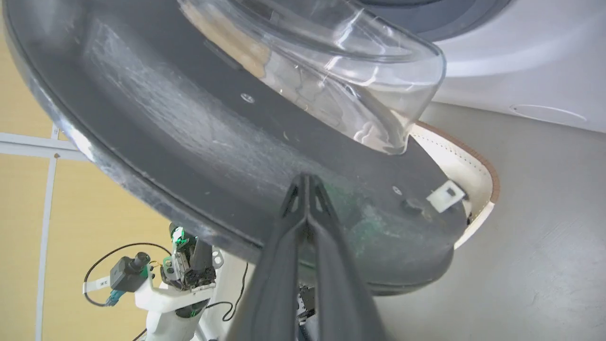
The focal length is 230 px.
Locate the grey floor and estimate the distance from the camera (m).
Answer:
(544, 237), 0.446 m

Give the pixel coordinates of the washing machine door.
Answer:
(189,141)

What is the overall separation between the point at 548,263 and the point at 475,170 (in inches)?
9.60

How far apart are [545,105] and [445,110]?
212 millimetres

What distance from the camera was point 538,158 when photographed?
46.4 cm

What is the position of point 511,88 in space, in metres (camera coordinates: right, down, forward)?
(0.343, -0.130, 0.369)

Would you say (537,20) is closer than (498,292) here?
Yes

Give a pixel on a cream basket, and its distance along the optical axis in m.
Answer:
[467,163], 0.452 m

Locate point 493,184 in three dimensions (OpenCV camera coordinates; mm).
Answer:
(339, 30, 403)

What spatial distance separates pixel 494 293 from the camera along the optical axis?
0.49m

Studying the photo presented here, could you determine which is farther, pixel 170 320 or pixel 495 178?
pixel 495 178

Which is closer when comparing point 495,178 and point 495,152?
point 495,178

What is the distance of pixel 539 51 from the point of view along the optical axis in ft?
0.82

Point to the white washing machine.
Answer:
[520, 61]

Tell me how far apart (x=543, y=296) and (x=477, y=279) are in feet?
0.38

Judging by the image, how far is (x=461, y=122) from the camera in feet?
1.85

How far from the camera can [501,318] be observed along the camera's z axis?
0.48 m

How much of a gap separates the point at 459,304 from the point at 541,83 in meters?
0.49

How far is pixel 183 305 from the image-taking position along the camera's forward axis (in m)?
0.30

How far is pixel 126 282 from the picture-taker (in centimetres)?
27.3

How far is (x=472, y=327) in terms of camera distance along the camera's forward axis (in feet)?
1.67
